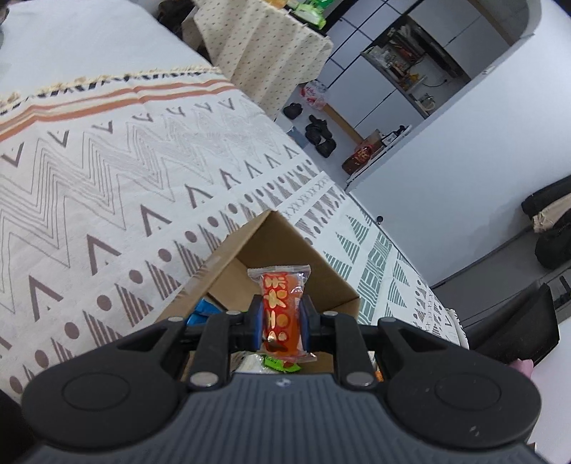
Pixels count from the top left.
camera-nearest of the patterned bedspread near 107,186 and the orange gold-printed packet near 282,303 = the orange gold-printed packet
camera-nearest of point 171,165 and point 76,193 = point 76,193
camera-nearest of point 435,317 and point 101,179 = point 101,179
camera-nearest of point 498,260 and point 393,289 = point 393,289
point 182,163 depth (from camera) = 38.3 cm
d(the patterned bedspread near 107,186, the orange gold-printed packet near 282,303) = 27.9 cm
